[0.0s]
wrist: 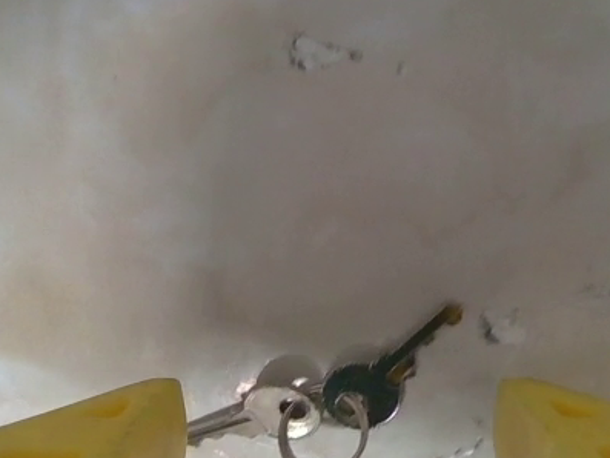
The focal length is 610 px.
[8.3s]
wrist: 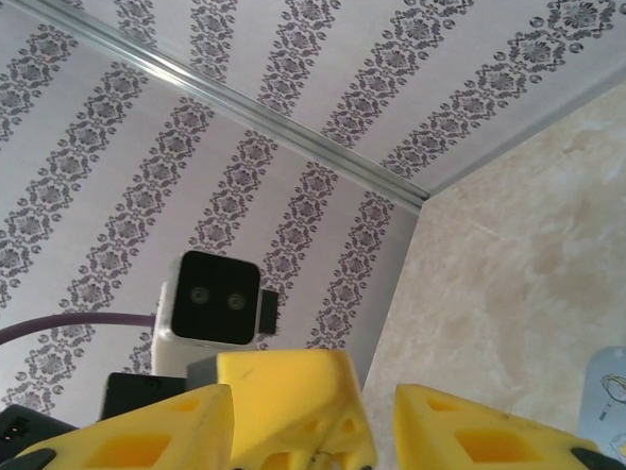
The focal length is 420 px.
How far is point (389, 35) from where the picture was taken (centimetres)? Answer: 56.2 cm
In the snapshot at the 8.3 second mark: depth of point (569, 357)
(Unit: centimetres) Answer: 35.1 cm
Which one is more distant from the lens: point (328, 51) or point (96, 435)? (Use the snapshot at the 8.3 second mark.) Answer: point (328, 51)
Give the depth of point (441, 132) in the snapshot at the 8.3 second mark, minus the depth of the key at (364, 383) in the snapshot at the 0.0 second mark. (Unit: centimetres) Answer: 58.4 cm
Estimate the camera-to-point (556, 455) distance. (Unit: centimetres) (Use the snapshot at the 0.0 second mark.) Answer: 6.9 cm
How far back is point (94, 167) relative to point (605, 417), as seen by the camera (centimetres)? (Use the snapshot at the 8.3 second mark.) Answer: 50.2 cm
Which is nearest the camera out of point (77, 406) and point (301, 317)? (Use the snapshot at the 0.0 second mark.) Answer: point (77, 406)
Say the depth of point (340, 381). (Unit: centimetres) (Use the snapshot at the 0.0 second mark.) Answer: 10.9 cm
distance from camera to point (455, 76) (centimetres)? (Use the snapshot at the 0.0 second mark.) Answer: 9.0 cm
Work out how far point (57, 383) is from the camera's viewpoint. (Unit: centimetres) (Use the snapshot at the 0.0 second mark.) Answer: 12.7 cm
